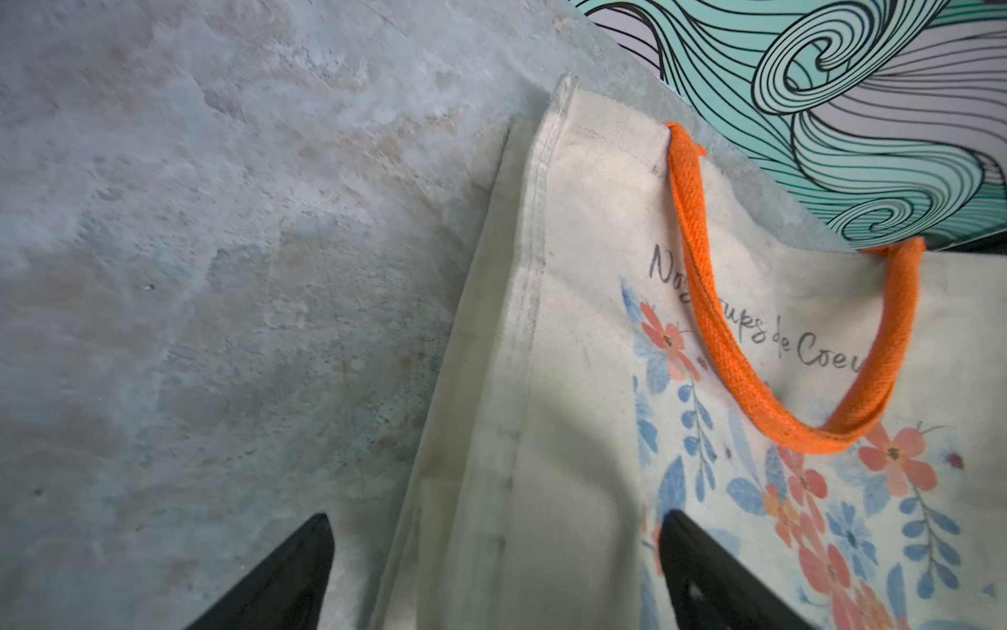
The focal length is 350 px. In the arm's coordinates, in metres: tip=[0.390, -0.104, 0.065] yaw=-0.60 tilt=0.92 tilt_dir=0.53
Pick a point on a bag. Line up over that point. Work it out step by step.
Bag: pixel (903, 497)
Going straight down, the gripper lands at: (427, 497)
Offset right in the image ≈ 0.269 m
Offset up in the image ≈ -0.010 m
Image right, in the arm's axes = (cos(yaw), sin(yaw)) = (cos(-0.60), sin(-0.60)) = (0.825, -0.565)
Image up, in the arm's axes = (-sin(yaw), cos(yaw)) = (0.565, 0.825)
Move = offset right · image right + offset up · image up = 0.269 · (0.825, -0.565) + (-0.010) · (0.565, 0.825) = (0.216, -0.160) m
Target = tip + move = (0.390, -0.104) + (0.216, -0.160) = (0.606, -0.264) m
Distance to move = √(0.216² + (-0.160)²) = 0.269 m
Lined up before moving (within 0.02 m)? 0.269 ≥ 0.02, so no
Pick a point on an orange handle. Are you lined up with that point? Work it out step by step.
Orange handle: pixel (865, 401)
Going straight down, the gripper lands at: (427, 497)
Offset right in the image ≈ 0.217 m
Offset up in the image ≈ 0.039 m
Image right, in the arm's axes = (cos(yaw), sin(yaw)) = (cos(-0.60), sin(-0.60)) = (0.825, -0.565)
Image up, in the arm's axes = (-sin(yaw), cos(yaw)) = (0.565, 0.825)
Move = offset right · image right + offset up · image up = 0.217 · (0.825, -0.565) + 0.039 · (0.565, 0.825) = (0.201, -0.090) m
Target = tip + move = (0.390, -0.104) + (0.201, -0.090) = (0.591, -0.194) m
Distance to move = √(0.201² + (-0.090)²) = 0.220 m
Lined up (within 0.02 m)? 0.220 ≥ 0.02, so no
